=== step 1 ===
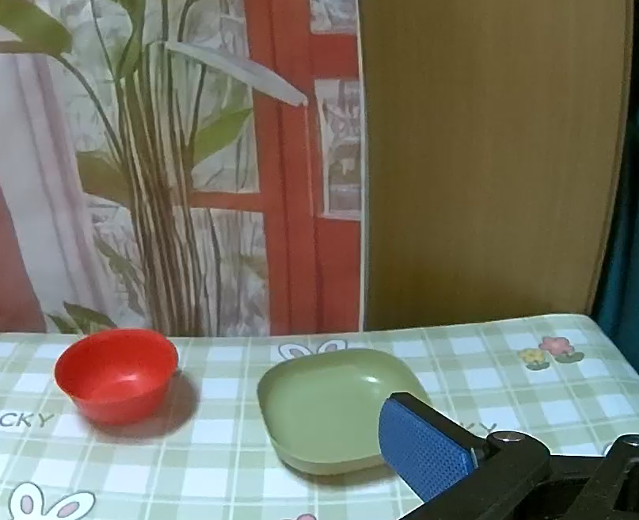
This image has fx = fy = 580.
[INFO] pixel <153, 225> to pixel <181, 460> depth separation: 5.8 inches
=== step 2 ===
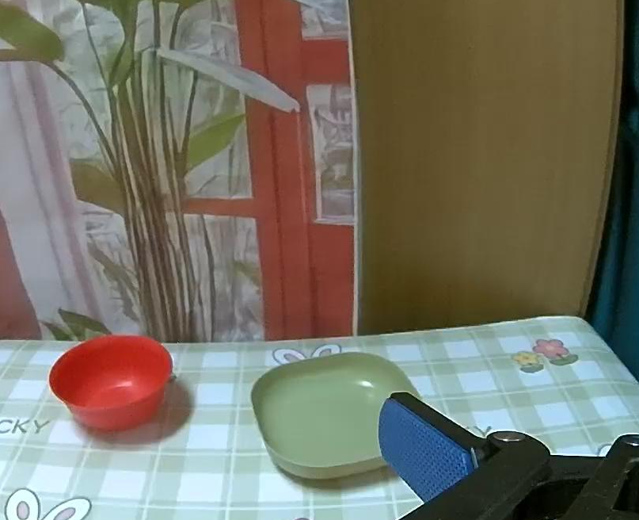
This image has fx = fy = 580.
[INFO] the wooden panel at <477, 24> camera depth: 22.7 inches
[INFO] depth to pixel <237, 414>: 22.0 inches
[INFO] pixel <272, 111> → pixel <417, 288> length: 10.7 inches
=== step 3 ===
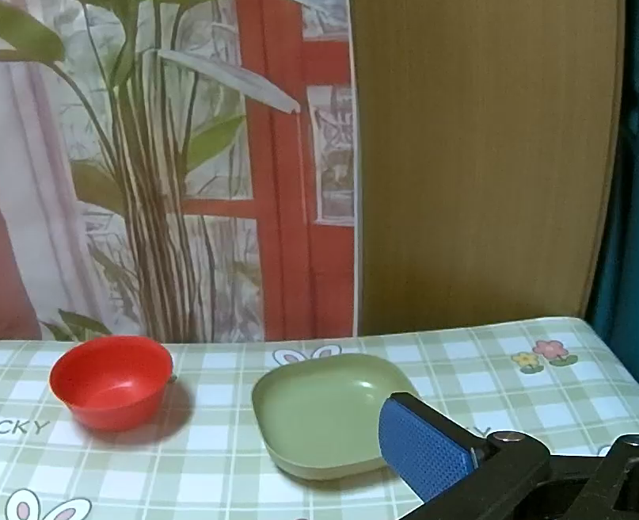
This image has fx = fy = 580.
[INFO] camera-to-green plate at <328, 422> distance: 21.6 inches
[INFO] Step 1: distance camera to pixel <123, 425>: 20.6 inches
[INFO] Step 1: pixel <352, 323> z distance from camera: 28.0 inches
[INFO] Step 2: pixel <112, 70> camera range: 21.3 inches
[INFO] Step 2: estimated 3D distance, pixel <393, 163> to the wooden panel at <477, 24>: 7.0 inches
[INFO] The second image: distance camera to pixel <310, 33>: 21.8 inches
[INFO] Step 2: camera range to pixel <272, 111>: 23.1 inches
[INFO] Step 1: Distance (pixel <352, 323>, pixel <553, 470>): 24.6 inches
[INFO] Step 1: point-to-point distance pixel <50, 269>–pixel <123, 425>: 9.7 inches
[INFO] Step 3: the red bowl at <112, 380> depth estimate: 22.7 inches
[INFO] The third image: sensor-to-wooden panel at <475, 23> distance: 22.6 inches
